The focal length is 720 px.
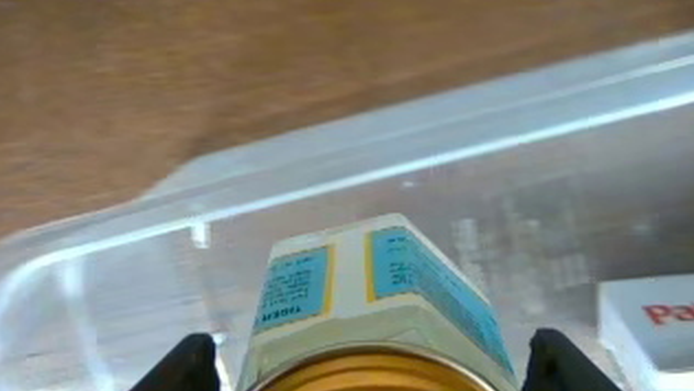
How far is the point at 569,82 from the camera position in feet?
0.715

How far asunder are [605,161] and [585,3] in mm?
50

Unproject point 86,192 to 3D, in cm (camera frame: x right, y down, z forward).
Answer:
(-8.5, -0.2, 23.8)

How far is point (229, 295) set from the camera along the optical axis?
0.245m

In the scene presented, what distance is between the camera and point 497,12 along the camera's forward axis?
21.3cm

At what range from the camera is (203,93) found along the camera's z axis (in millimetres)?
226

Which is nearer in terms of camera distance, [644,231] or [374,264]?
[374,264]

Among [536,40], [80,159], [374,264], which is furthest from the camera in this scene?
[80,159]

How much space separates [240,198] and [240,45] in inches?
1.96

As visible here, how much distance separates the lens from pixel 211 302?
0.246 metres

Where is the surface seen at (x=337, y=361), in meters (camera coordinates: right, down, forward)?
(-0.001, 0.018, 0.079)

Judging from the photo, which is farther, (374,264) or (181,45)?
(181,45)

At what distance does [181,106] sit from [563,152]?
12.2cm

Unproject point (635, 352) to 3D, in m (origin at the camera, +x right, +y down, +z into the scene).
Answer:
(0.080, 0.043, 0.198)

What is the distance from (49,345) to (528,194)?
17.0 cm

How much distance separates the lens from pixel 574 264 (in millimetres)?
234

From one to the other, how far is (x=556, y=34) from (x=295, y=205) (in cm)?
9.9

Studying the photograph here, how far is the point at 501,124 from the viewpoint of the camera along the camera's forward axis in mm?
223

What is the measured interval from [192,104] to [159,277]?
0.197ft

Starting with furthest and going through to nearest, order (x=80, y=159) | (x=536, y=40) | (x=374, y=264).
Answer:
(x=80, y=159) → (x=536, y=40) → (x=374, y=264)

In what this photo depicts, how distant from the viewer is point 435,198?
231 mm

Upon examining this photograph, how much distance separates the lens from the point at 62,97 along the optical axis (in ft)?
0.755

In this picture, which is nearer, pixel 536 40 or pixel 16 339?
pixel 536 40
